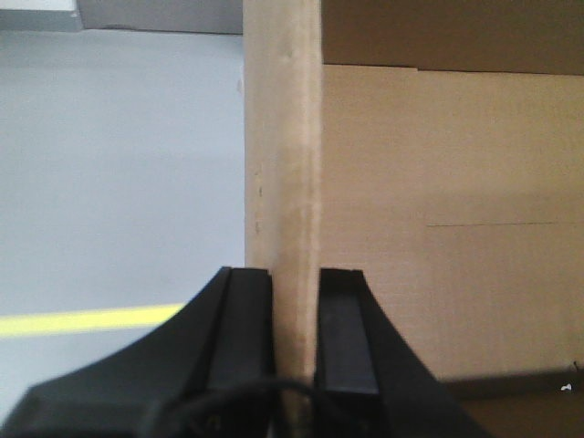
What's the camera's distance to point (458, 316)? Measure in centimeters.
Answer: 33.3
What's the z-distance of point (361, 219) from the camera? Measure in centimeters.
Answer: 33.8
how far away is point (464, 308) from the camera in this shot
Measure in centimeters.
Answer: 33.5
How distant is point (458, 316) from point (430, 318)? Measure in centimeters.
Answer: 2.3
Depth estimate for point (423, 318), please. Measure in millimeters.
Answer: 328
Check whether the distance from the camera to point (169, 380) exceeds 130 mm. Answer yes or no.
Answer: no
